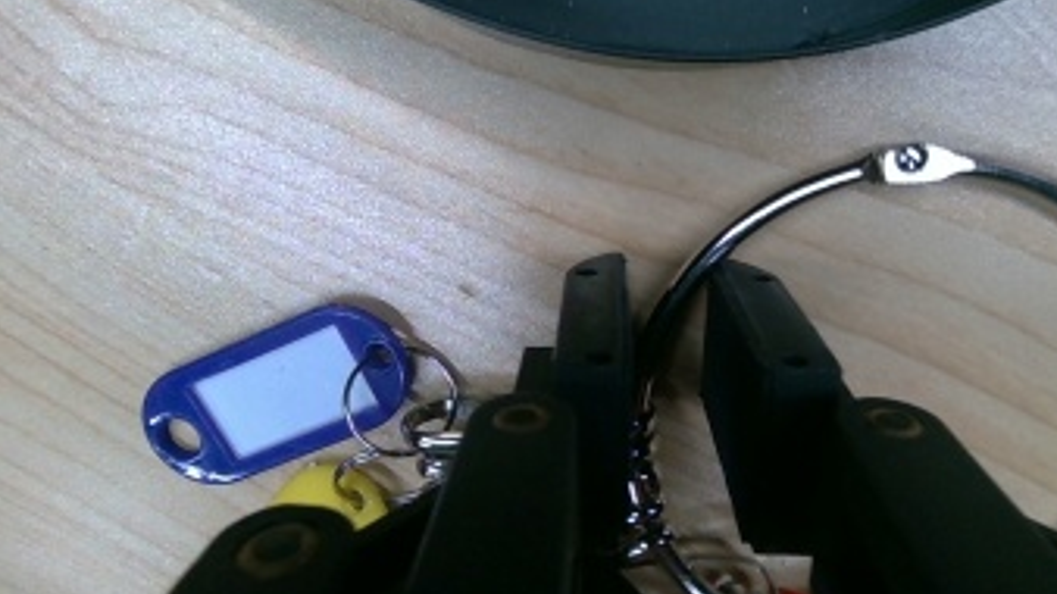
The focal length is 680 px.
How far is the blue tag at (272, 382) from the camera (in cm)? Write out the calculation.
True size ~ 2.1 cm
Edge pixels: (254, 337), (302, 456)
Apparent size = sqrt((302 - 254)**2 + (456 - 337)**2) = 128 px
Depth = focal length * true size / apparent size = 680 * 2.1 / 128 = 11.2 cm
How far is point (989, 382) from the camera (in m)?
0.110
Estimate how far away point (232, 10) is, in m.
0.095
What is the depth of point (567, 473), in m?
0.063
